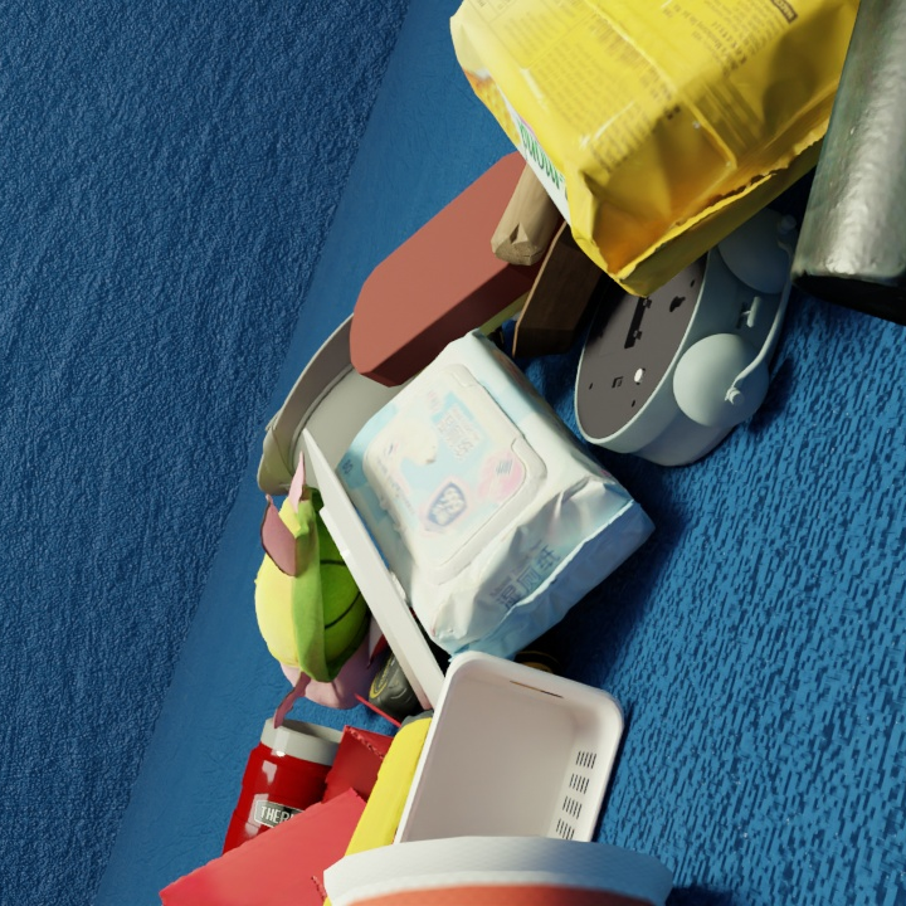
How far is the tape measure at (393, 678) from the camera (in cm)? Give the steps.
Opposite edges: (425, 633), (381, 713)
Real size: about 6.1 cm
Size in the image = sqrt((425 - 381)^2 + (713 - 633)^2) = 91 px
Focal length: about 1150 px
Distance from the camera = focal length * real size / size in the image = 1150 * 6.1 / 91 = 77.1 cm
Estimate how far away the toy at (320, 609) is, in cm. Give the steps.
Opposite edges: (299, 458), (338, 709)
Real size: about 18.2 cm
Size in the image = sqrt((338 - 299)^2 + (709 - 458)^2) = 254 px
Distance from the camera = focal length * real size / size in the image = 1150 * 18.2 / 254 = 82.4 cm
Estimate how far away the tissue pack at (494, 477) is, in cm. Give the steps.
Opposite edges: (383, 405), (568, 613)
Real size: about 14.1 cm
Size in the image = sqrt((568 - 383)^2 + (613 - 405)^2) = 278 px
Distance from the camera = focal length * real size / size in the image = 1150 * 14.1 / 278 = 58.3 cm
